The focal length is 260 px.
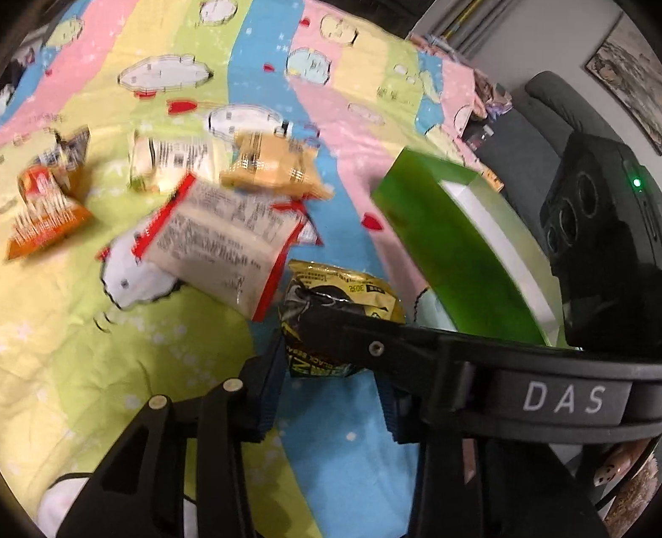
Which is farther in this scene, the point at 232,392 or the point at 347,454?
the point at 347,454

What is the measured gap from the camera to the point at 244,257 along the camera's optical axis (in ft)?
0.466

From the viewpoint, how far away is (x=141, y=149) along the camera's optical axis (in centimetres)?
13.7

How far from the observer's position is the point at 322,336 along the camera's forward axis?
0.085 metres

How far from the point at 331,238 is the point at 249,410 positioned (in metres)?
0.160

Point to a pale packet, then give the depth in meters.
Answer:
(172, 161), 0.154 meters

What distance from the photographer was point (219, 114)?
0.244 meters

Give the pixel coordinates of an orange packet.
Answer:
(41, 216)

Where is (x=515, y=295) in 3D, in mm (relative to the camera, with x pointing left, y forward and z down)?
(-139, 159, 20)

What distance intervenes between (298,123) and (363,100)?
0.948 ft

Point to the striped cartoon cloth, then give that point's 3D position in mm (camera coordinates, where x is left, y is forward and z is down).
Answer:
(121, 355), at (109, 96, 44)

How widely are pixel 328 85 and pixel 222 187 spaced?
470 mm

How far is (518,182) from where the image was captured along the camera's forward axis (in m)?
0.631

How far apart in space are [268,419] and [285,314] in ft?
0.156

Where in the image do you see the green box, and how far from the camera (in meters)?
(451, 258), 0.204 meters

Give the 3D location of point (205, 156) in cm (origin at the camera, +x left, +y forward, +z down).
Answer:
(9.7, 17.1, -8.8)

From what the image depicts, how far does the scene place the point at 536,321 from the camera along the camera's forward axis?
0.487ft

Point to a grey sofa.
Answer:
(544,110)

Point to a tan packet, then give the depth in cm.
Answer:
(269, 165), 17.0 cm

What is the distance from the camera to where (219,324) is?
13.3cm

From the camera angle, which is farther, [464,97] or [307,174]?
[464,97]

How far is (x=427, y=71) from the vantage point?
54.1cm

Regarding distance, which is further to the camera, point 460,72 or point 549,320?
point 460,72
